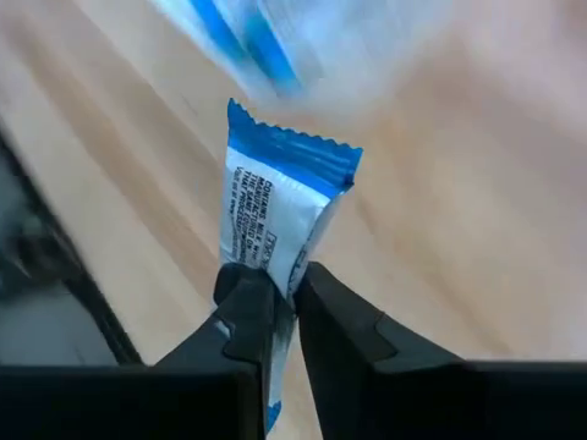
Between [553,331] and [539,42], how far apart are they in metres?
0.126

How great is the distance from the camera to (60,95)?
0.313m

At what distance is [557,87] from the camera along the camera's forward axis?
0.181 meters

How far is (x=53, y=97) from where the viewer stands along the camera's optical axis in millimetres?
316

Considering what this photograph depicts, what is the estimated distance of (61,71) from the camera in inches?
12.30

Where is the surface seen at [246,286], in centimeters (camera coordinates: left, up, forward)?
(1.1, -1.5, 8.8)

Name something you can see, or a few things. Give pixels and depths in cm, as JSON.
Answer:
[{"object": "blue-and-white candy packet", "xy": [275, 201], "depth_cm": 9.6}]

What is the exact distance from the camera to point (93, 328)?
0.290 m

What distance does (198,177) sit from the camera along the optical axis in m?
0.255

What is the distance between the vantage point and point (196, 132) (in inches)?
10.11

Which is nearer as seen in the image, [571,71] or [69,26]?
[571,71]

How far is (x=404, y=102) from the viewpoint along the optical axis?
0.205 m

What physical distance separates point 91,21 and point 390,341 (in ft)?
1.123

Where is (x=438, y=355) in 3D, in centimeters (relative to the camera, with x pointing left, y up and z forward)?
(-2.2, -2.1, 6.4)

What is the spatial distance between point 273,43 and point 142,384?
208 mm

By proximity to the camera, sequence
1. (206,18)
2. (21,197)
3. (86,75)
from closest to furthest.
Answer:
1. (206,18)
2. (86,75)
3. (21,197)

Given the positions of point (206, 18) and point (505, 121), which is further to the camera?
point (206, 18)

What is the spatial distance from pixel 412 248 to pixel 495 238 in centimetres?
3.6
